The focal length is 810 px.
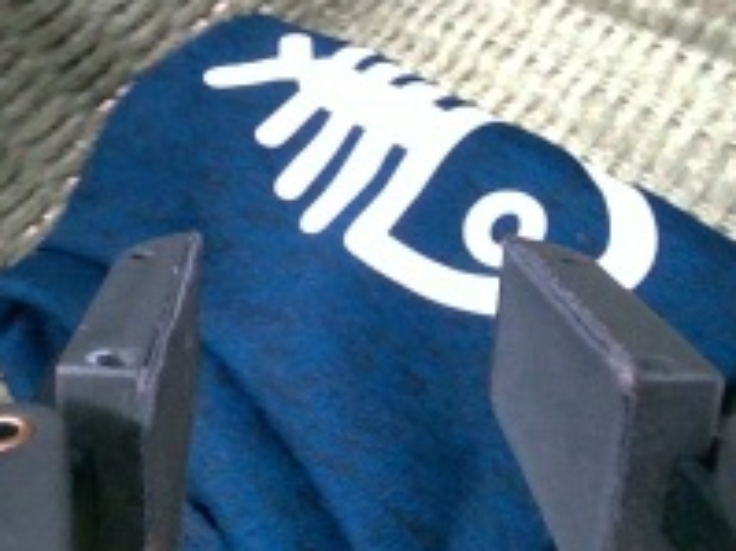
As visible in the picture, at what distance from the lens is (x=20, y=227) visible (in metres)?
0.29

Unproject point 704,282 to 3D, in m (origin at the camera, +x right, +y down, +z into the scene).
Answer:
(0.076, 0.001, 0.193)

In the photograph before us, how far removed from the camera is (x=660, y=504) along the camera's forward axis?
78 mm

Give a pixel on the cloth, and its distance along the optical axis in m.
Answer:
[356, 404], 0.199 m

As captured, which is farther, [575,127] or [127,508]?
[575,127]

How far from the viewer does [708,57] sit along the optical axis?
288 millimetres

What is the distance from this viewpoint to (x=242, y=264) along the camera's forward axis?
237 millimetres

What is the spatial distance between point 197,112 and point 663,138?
0.15 m

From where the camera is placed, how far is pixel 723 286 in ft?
0.63

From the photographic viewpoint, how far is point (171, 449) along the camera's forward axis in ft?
0.27

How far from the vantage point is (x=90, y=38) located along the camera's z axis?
27.5 centimetres

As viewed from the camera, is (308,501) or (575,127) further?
(575,127)

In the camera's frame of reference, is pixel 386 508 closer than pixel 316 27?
Yes

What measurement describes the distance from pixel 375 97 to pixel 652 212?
0.09 metres

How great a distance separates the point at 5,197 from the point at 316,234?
0.13 m

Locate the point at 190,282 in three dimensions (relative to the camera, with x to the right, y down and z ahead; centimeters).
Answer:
(-2.1, 0.1, 9.3)

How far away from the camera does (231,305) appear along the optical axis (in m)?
0.23
